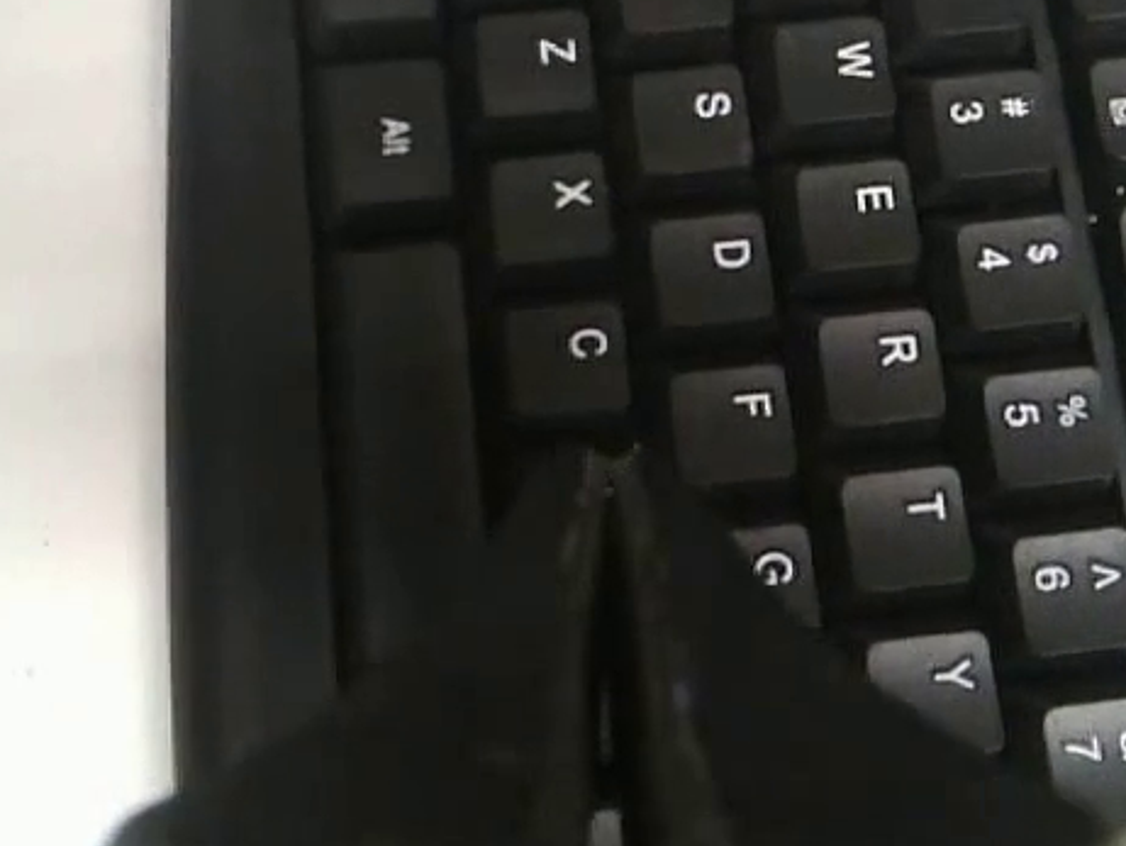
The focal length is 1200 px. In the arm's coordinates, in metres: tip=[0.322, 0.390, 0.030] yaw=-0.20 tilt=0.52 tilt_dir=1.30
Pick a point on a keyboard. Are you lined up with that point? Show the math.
Keyboard: pixel (754, 103)
Where the gripper would land: (594, 577)
Error right in the image ≈ 0.020 m
Error up in the image ≈ 0.060 m
Image right, in the arm's axes = (cos(yaw), sin(yaw)) = (cos(-0.20), sin(-0.20)) = (0.980, -0.199)
Image up, in the arm's axes = (-sin(yaw), cos(yaw)) = (0.199, 0.980)
Move = error right * image right + error up * image up = 0.020 * (0.980, -0.199) + 0.060 * (0.199, 0.980) = (0.032, 0.055) m
New position = tip + move = (0.322, 0.390) + (0.032, 0.055) = (0.354, 0.445) m
Length of the move = sqrt(0.032^2 + 0.055^2) = 0.064 m
Lined up (within 0.02 m)? 0.064 >= 0.02, so no
